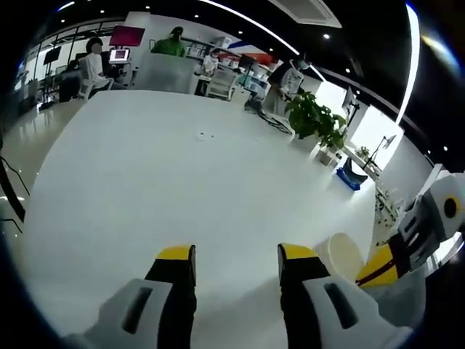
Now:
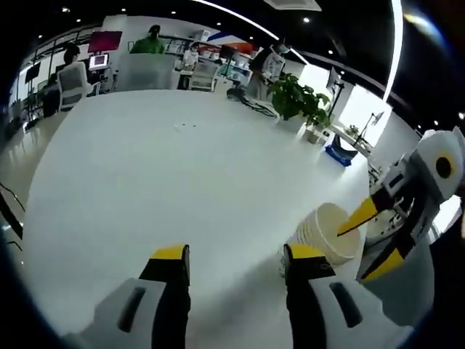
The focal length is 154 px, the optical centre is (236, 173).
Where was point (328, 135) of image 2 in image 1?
[340, 157]
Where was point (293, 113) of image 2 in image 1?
[308, 133]
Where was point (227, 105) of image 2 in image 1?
[243, 116]
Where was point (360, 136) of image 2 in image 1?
[370, 158]
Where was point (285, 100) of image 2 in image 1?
[302, 118]
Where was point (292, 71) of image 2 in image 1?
[310, 88]
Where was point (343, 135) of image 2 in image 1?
[354, 157]
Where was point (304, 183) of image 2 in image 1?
[313, 206]
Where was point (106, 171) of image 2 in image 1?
[117, 171]
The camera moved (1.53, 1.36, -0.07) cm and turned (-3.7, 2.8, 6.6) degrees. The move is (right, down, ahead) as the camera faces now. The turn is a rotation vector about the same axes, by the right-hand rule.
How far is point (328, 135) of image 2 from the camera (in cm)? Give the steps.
Same point in image 1: (340, 157)
Lens distortion: too large to triangulate
Estimated depth ≈ 76.0 cm
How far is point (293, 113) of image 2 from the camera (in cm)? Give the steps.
Same point in image 1: (308, 133)
Lens distortion: too large to triangulate
Estimated depth ≈ 71.8 cm
